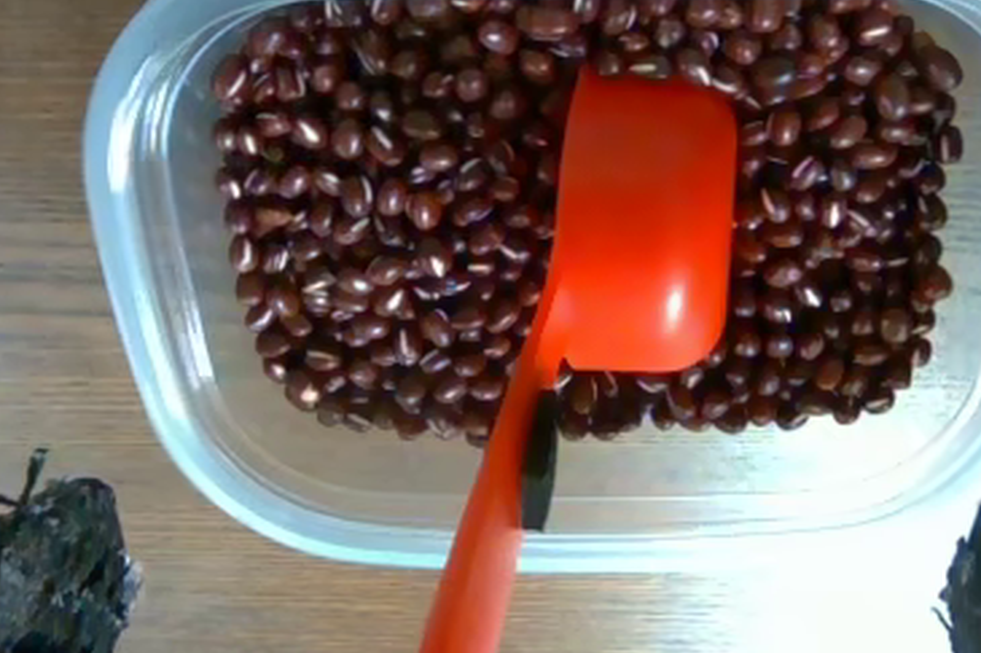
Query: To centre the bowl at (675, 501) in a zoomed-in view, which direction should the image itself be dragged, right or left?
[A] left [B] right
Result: A
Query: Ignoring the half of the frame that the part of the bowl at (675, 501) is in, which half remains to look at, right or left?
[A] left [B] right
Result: A
